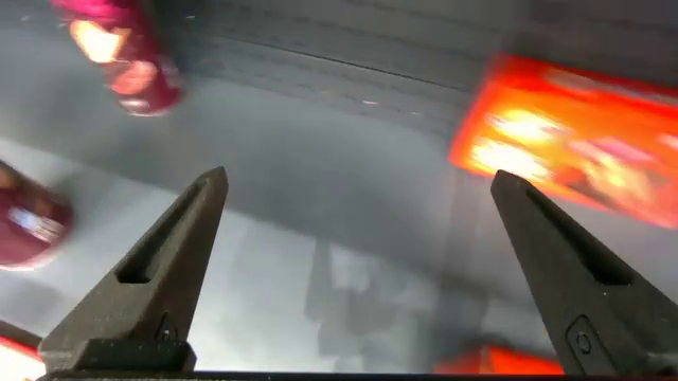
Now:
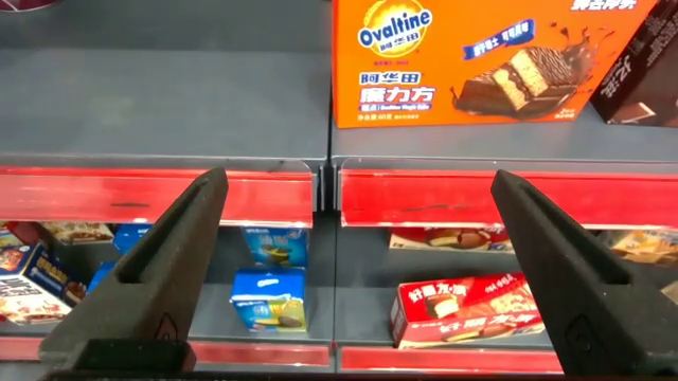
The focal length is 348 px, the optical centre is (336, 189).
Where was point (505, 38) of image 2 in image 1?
out of view
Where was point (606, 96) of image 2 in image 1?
out of view
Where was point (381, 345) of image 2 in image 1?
out of view
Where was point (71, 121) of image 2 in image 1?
hidden
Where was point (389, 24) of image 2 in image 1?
out of view
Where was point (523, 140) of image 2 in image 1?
out of view
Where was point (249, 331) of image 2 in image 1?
out of view
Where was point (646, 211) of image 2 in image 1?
out of view
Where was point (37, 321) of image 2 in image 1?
hidden
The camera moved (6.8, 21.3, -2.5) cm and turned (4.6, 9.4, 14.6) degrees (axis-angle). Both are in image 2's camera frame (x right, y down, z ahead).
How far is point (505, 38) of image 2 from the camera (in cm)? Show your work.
Match in image 1: out of view, so can't triangulate
Estimated depth ≈ 20.9 cm
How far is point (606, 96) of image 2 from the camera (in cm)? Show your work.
Match in image 1: out of view, so can't triangulate
Estimated depth ≈ 26.2 cm
